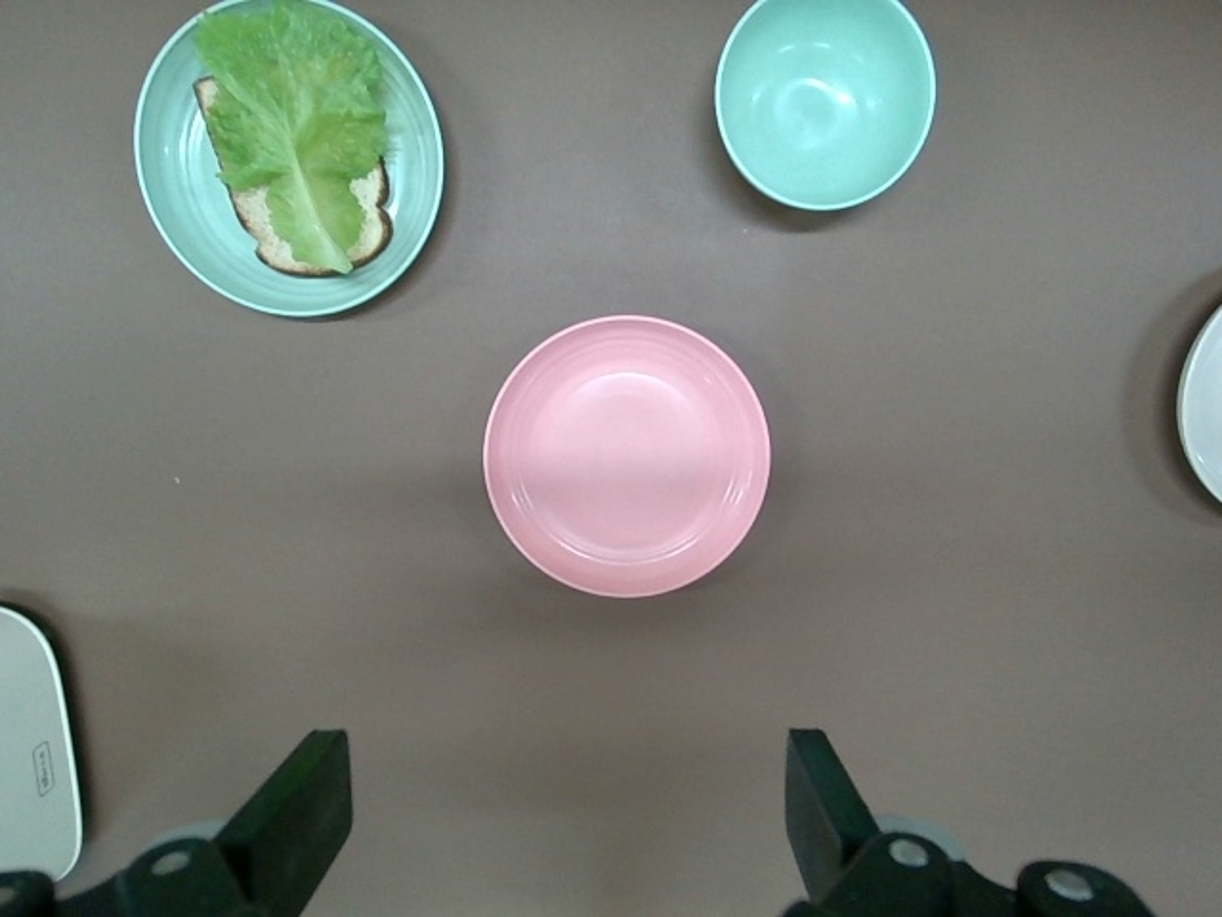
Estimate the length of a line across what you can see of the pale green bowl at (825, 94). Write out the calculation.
Physical size ≈ 13.1 cm
Edge pixels: (716, 105), (934, 105)
Size in pixels = 934 - 716 = 218 px
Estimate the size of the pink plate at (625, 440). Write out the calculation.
Physical size ≈ 19.6 cm
Edge pixels: (527, 556), (727, 356)
Size in pixels = √((727 - 527)² + (556 - 356)²) = 283 px
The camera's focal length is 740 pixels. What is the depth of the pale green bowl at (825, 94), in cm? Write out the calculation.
Distance from the camera = focal length · physical size / size in pixels = 740 · 13.1 / 218 = 44.5 cm
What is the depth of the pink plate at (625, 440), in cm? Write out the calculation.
Distance from the camera = focal length · physical size / size in pixels = 740 · 19.6 / 283 = 51.3 cm
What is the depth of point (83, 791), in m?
0.577
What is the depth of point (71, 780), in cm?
56.1
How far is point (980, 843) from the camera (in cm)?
58.8
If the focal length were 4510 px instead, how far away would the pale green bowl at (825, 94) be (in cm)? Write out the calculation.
Distance from the camera = focal length · physical size / size in pixels = 4510 · 13.1 / 218 = 271.0 cm
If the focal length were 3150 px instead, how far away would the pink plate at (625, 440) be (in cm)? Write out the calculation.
Distance from the camera = focal length · physical size / size in pixels = 3150 · 19.6 / 283 = 218.2 cm
